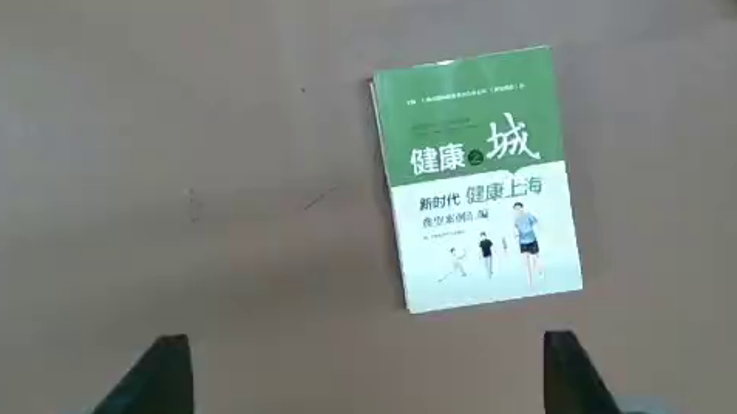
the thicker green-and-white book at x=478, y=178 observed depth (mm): 585
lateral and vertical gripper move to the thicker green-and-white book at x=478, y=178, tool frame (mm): 78 right, 46 down
